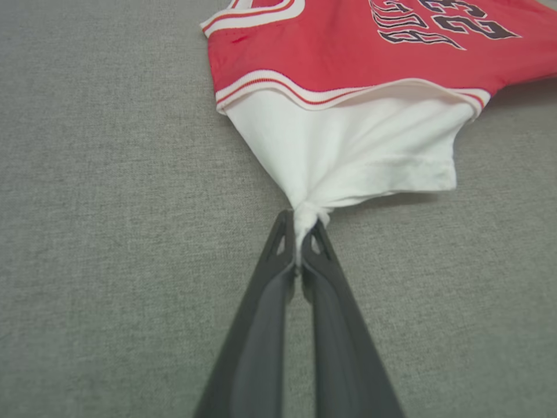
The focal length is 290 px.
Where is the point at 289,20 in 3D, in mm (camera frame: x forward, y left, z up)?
(213, -9, 147)

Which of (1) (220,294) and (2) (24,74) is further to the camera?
(2) (24,74)

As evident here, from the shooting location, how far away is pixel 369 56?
7.78 inches

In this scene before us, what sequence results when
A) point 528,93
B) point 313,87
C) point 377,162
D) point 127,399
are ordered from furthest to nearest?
point 528,93
point 313,87
point 377,162
point 127,399

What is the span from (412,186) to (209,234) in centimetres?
10.5

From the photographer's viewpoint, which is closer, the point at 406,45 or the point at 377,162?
the point at 377,162

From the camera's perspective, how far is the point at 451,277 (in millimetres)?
138

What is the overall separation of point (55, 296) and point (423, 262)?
6.61 inches

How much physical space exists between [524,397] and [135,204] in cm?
20.2

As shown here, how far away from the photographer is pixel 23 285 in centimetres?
12.2

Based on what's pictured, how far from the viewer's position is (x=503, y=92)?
0.202 meters

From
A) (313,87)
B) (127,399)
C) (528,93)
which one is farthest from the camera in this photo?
(528,93)

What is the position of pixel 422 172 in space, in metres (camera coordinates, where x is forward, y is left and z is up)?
(0.144, -0.075, 0.019)

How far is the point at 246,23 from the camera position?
0.208 metres

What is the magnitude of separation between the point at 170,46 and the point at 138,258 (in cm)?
15.7

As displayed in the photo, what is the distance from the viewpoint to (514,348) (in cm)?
12.8

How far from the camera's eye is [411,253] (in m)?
0.141

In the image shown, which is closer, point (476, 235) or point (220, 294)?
point (220, 294)

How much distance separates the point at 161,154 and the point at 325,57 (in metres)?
0.130

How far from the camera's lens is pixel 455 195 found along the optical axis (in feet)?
0.515

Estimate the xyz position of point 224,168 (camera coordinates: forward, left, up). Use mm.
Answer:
(154, 29, 22)

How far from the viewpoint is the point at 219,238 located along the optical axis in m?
0.137

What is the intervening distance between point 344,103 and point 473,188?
0.090 metres
